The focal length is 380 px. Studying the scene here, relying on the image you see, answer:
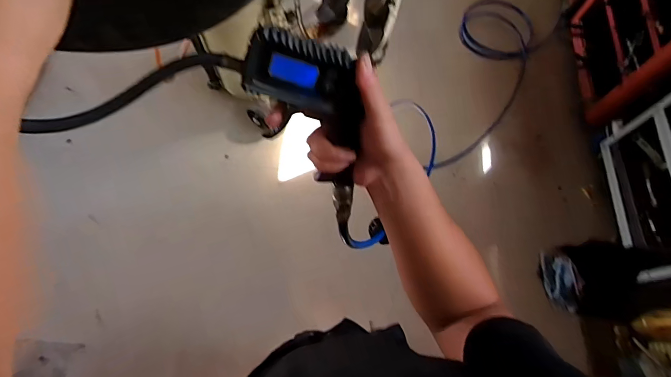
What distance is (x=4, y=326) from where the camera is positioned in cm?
26.6

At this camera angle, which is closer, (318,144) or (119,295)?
(318,144)

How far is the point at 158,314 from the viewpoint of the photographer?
1.462 m

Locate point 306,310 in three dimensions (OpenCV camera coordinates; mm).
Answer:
(-107, 466, 1471)

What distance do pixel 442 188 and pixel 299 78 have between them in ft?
5.360

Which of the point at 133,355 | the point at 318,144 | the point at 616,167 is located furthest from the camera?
the point at 616,167

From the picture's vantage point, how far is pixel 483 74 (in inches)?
75.98

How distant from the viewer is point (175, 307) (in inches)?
58.09

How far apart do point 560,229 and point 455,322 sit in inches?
61.60

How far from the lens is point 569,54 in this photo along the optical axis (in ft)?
6.019

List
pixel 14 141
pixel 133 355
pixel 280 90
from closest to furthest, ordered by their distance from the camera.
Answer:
pixel 14 141
pixel 280 90
pixel 133 355

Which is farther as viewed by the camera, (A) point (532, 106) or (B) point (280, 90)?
(A) point (532, 106)

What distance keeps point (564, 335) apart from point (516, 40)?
1.456m

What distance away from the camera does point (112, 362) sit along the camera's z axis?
1354 mm

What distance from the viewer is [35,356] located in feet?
4.399

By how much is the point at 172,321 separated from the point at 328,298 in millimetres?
585

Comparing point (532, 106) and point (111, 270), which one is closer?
point (111, 270)

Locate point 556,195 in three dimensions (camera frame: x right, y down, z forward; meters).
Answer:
(1.014, 0.032, 1.691)

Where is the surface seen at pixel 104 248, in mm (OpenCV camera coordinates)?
(-901, 233, 1527)

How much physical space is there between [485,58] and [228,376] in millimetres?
1862

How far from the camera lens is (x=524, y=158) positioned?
1721 mm

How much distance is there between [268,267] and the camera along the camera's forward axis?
1531mm

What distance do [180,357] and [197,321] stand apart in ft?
0.419
